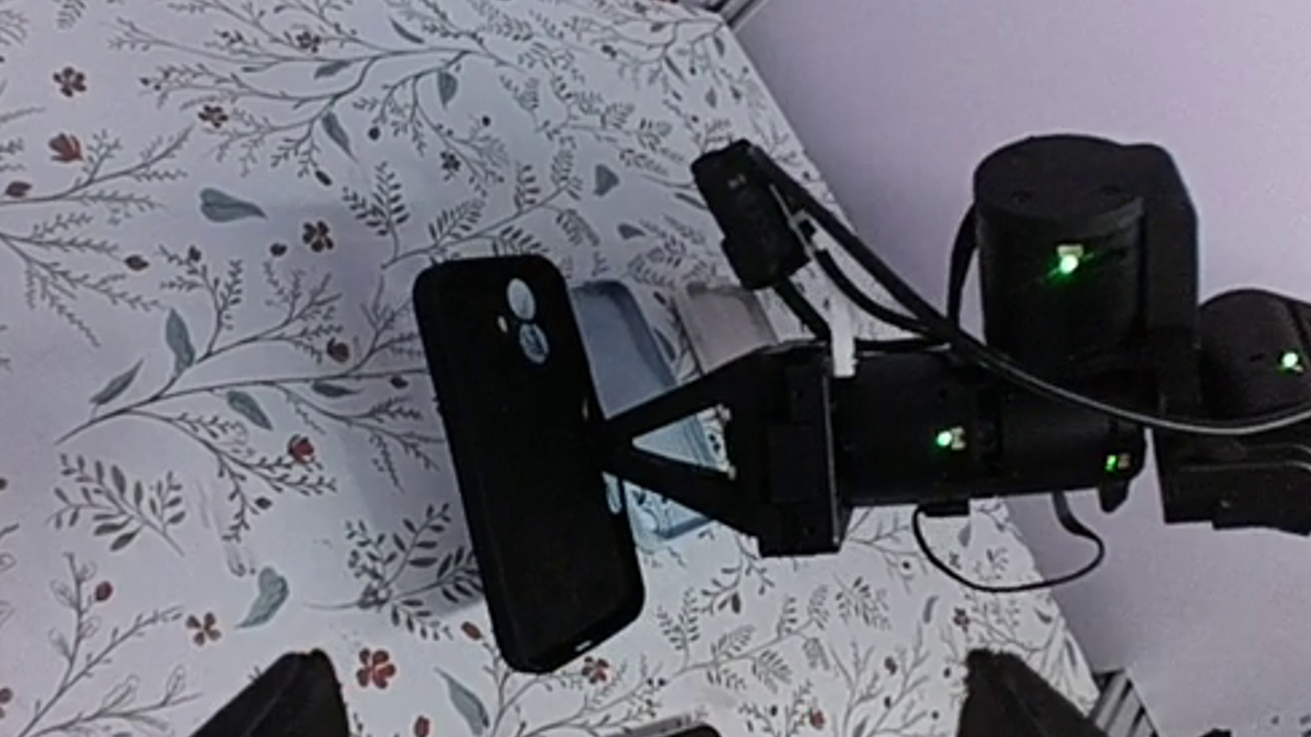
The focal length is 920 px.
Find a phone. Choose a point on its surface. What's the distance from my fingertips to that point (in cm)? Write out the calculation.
Where the fingertips would meet: pixel (649, 707), depth ≈ 9.4 cm
Phone: pixel (508, 365), depth ≈ 33.3 cm
Forward = object depth - fingertip depth = 33.3 - 9.4 = 23.9 cm
Right of the fingertips ≈ -5.1 cm
Down from the fingertips ≈ -0.7 cm
Distance = sqrt(forward^2 + right^2 + down^2) = sqrt(23.9^2 + (-5.1)^2 + (-0.7)^2) = 24.4 cm
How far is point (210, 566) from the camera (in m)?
0.296
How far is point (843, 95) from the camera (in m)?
0.828
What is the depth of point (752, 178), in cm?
32.1
